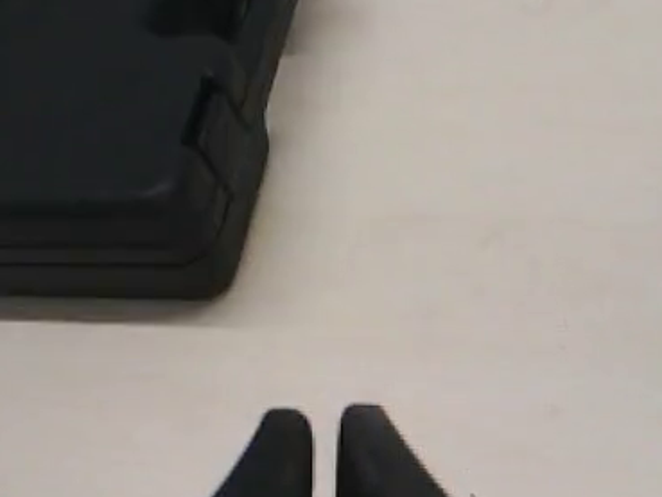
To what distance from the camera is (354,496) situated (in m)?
0.092

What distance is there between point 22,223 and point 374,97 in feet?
0.485

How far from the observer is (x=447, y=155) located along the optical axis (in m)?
0.332

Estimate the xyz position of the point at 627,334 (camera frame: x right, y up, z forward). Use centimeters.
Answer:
(8.9, -2.6, 27.0)

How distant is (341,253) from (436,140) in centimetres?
6.1

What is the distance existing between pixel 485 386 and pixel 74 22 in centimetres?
20.7

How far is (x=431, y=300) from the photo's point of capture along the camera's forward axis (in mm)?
293

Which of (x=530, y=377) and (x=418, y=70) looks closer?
(x=530, y=377)

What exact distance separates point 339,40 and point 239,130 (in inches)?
3.65

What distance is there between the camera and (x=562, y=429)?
0.256 metres

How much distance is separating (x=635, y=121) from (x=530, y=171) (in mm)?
42

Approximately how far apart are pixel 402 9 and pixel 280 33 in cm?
6.3

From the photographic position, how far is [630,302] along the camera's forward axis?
0.908ft

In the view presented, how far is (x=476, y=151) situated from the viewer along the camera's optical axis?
0.330 metres

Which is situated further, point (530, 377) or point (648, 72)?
point (648, 72)

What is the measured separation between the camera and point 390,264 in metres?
0.307

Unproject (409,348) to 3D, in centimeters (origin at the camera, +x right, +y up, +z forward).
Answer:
(2.5, -3.2, 28.3)

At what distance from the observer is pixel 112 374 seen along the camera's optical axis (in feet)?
0.994

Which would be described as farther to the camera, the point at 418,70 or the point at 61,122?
the point at 418,70

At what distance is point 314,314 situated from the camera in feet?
0.984

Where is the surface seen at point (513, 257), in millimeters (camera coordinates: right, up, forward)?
(61, -3, 297)
